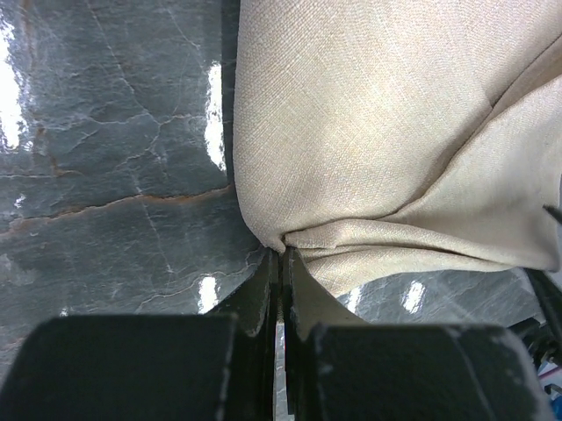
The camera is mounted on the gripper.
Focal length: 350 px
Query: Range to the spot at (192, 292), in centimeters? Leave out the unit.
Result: 14.7
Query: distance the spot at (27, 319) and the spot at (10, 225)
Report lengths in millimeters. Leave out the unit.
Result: 38
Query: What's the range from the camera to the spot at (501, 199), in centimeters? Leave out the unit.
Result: 20.8
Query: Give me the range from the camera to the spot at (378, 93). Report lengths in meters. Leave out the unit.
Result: 0.139
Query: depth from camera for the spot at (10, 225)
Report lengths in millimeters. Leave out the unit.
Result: 103
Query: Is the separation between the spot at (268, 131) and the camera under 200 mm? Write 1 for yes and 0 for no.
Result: 1
